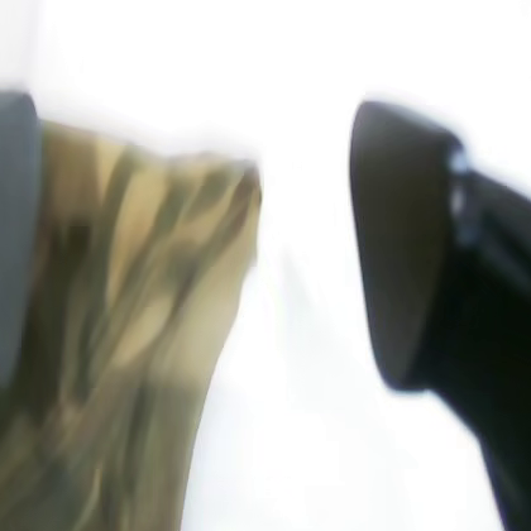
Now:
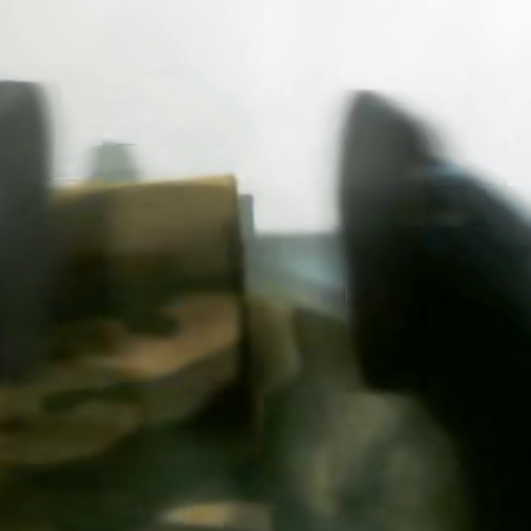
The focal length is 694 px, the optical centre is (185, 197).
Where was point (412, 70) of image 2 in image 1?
out of view
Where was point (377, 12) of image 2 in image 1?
out of view
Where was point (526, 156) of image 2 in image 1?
out of view
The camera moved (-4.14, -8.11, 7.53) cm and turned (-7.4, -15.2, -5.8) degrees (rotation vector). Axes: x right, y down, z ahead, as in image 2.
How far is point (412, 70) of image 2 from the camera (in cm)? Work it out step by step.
Same point in image 1: out of view, so can't triangulate
Depth by eye ~ 13.4 cm
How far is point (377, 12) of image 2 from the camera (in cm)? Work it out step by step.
Same point in image 1: out of view, so can't triangulate
Depth by eye ~ 13.5 cm
